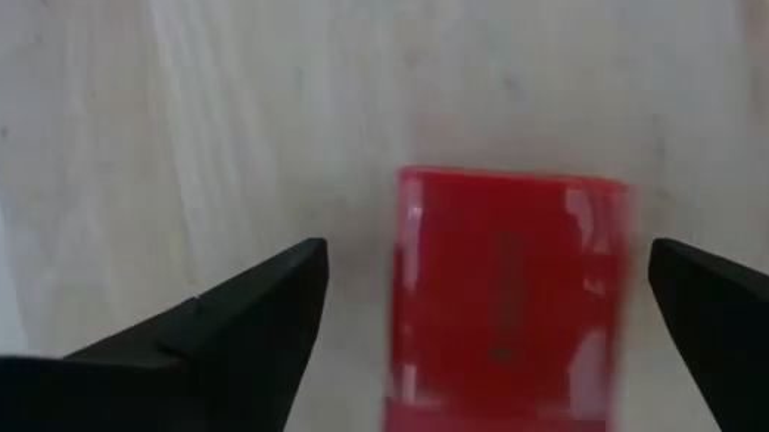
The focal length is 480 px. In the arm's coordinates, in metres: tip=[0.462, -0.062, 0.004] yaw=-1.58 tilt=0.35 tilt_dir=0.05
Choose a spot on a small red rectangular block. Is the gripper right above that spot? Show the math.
Small red rectangular block: at (507, 291)
Where the gripper would land: (488, 254)
Offset right in the picture ≈ 0.002 m
Offset up in the picture ≈ -0.003 m
Picture right, in the arm's axes = (cos(yaw), sin(yaw)) = (cos(-1.58), sin(-1.58)) = (-0.009, -1.000)
Picture up, in the arm's axes = (-sin(yaw), cos(yaw)) = (1.000, -0.009)
Move = offset right × picture right + offset up × picture up = 0.002 × (-0.009, -1.000) + (-0.003) × (1.000, -0.009) = (-0.003, -0.002) m
New position = tip + move = (0.462, -0.062) + (-0.003, -0.002) = (0.459, -0.064) m
Length of the move = √((-0.003)² + (-0.002)²) = 0.004 m
Lined up (within 0.02 m)? 0.004 < 0.02, so yes
